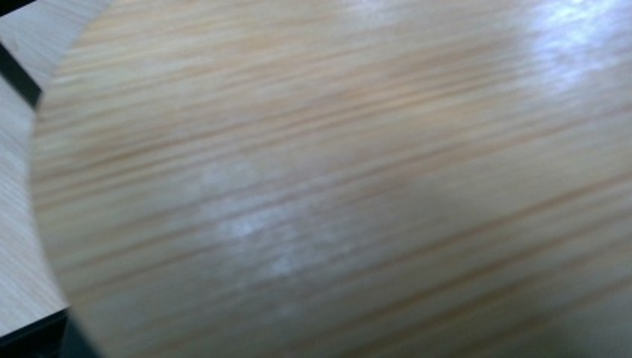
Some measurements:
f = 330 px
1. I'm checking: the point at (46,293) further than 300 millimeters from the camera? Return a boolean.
false
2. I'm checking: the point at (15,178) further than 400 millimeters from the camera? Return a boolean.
false
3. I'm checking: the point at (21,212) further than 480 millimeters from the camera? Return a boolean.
false
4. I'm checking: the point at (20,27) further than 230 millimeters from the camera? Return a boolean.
true
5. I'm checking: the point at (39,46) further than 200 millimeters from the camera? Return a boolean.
true
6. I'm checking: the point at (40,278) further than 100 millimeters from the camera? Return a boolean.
true
